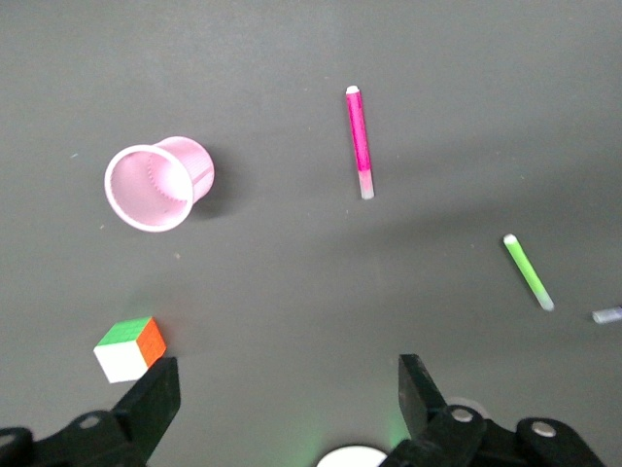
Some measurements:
### If a curtain were drawn across the photo starting from the right edge, would the pink cup be hidden before the centre is?
no

### In a list sorted by increasing x-coordinate, would an object exactly at the image centre come after or before the pink cup?
after

